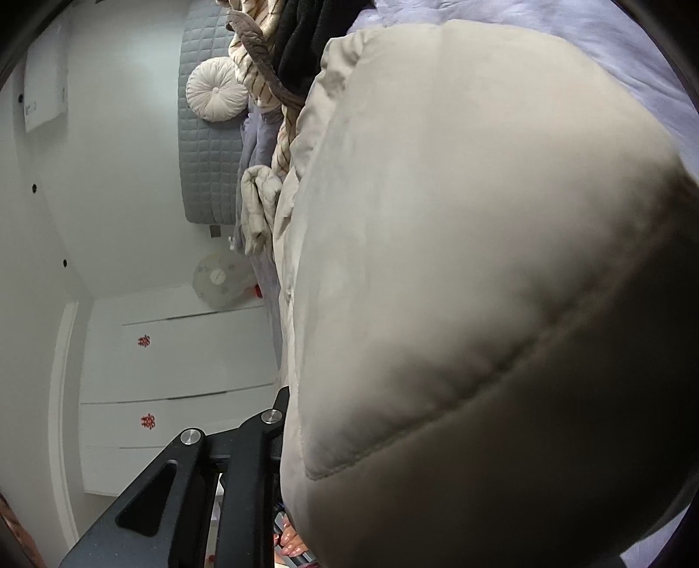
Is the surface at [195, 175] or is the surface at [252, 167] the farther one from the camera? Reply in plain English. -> Between the surface at [195, 175] and the surface at [252, 167], the object deeper in the scene is the surface at [195, 175].
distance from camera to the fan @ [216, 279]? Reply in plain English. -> The estimated depth of the fan @ [216, 279] from the camera is 2.05 meters.
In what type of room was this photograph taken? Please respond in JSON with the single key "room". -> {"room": "bedroom"}
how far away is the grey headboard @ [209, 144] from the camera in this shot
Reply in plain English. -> From the viewpoint of this photo, the grey headboard @ [209, 144] is 1.24 meters away.
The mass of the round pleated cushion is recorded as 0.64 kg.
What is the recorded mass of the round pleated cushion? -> 0.64 kg
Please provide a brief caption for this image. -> Sideways close-up of cream padded fabric
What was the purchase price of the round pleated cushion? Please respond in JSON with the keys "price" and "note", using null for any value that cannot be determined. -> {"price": null, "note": "The price cannot be determined from the photo."}
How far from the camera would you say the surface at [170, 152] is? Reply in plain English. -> The range from the camera to the surface at [170, 152] is 1.29 meters.
